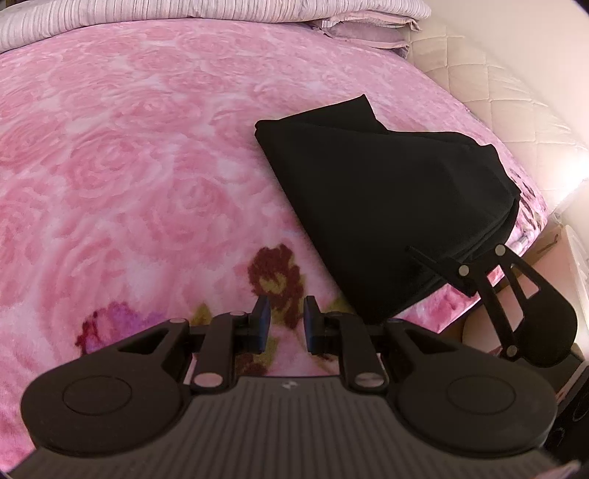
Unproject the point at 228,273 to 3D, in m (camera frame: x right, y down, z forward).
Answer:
(-0.044, 0.026, 0.190)

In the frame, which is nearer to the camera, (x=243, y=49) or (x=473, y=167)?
(x=473, y=167)

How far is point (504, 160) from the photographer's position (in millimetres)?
586

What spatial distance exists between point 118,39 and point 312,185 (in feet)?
1.809

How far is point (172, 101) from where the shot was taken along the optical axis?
0.983 ft

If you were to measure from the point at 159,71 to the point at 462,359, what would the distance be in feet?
1.574

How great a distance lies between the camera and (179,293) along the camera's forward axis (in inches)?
6.66

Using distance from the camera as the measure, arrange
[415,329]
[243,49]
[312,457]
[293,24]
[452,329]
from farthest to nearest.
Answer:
[452,329] → [293,24] → [243,49] → [415,329] → [312,457]

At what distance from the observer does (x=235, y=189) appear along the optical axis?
235 millimetres

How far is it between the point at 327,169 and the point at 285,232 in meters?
0.085

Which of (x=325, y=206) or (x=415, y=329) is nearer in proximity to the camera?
(x=415, y=329)

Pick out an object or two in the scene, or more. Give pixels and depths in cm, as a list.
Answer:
- quilted cream panel (496, 110): 67.7 cm
- pink rose blanket (129, 165): 21.6 cm
- black folded garment (387, 206): 26.0 cm

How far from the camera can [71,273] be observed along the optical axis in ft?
0.478

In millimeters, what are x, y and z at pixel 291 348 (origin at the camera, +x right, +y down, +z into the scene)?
(1, 73, 172)

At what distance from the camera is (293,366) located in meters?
0.166

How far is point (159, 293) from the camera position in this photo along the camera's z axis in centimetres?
16.4

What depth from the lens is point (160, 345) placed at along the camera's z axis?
0.239 ft

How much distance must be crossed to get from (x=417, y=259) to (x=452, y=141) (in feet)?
0.977
